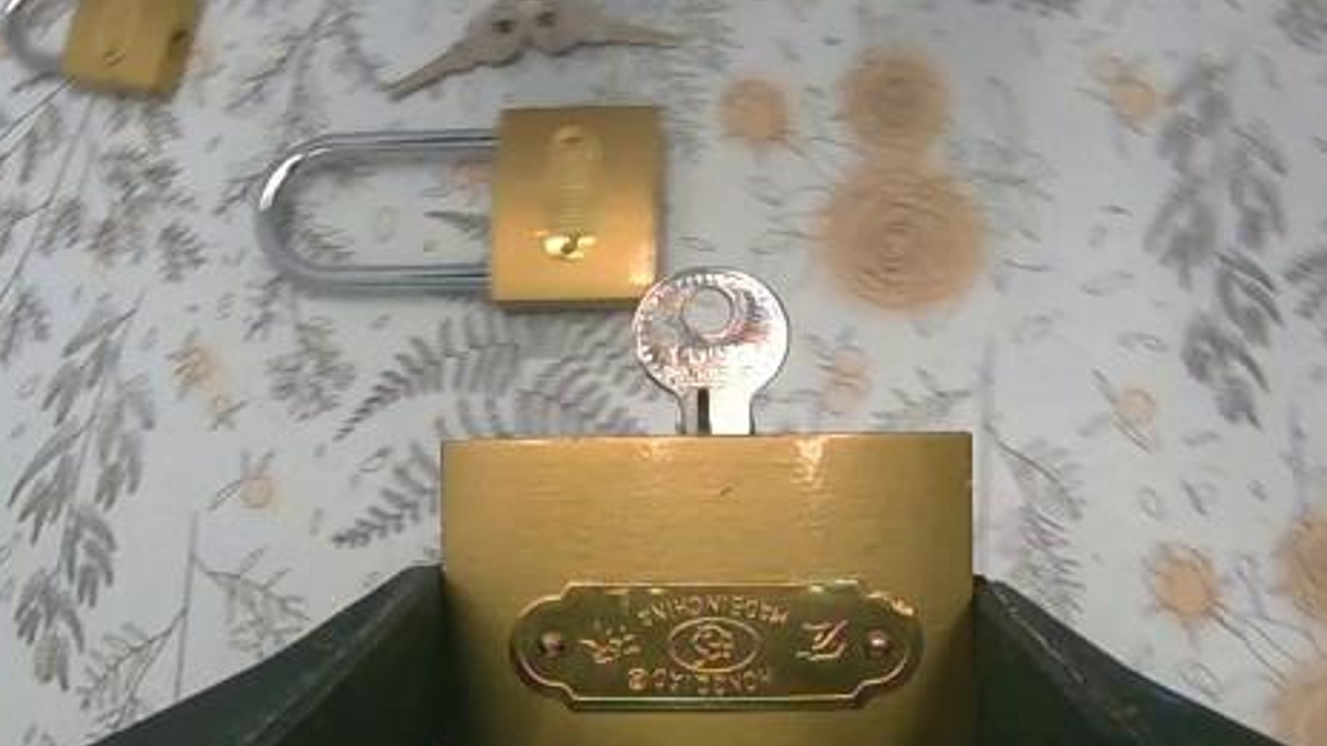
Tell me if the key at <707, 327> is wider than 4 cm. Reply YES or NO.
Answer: NO
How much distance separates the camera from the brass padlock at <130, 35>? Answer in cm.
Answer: about 32.4 cm
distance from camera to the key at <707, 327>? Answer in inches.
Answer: about 5.5 in
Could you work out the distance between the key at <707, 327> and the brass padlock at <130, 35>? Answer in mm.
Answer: about 274 mm
